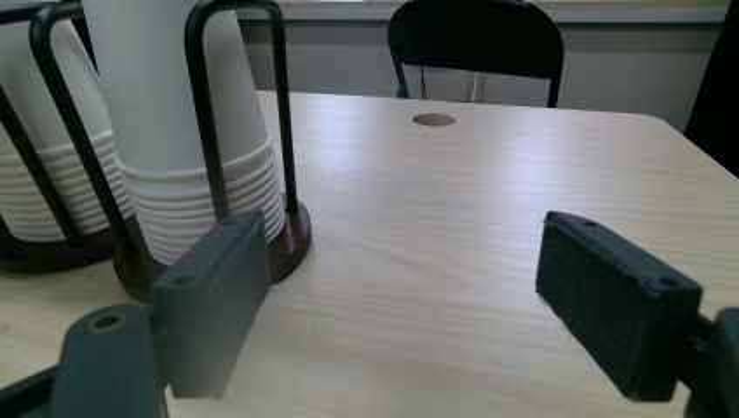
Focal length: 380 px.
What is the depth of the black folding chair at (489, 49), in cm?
94.0
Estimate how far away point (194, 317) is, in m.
0.064
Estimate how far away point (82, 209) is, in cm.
21.2
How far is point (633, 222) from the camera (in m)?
0.245
